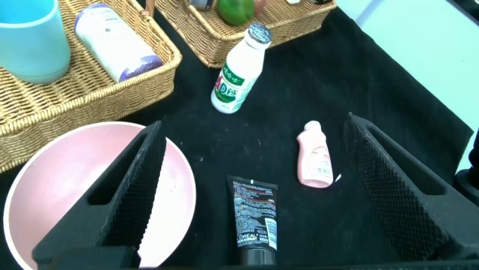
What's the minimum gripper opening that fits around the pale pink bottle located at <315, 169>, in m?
0.048 m
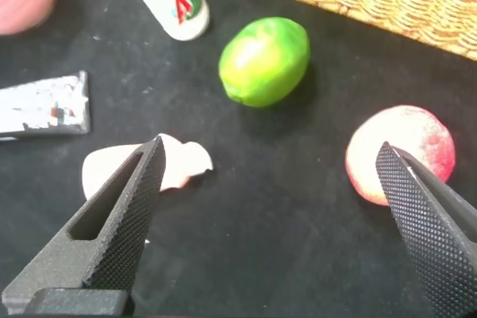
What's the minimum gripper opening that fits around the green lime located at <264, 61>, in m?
0.082 m
